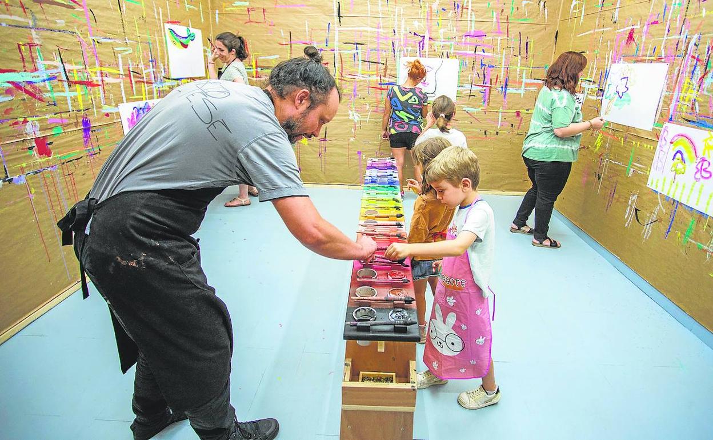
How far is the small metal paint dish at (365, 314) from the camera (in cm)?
128.7
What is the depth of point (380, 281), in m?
1.49
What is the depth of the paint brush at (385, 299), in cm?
136.9
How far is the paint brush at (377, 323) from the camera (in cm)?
122.5
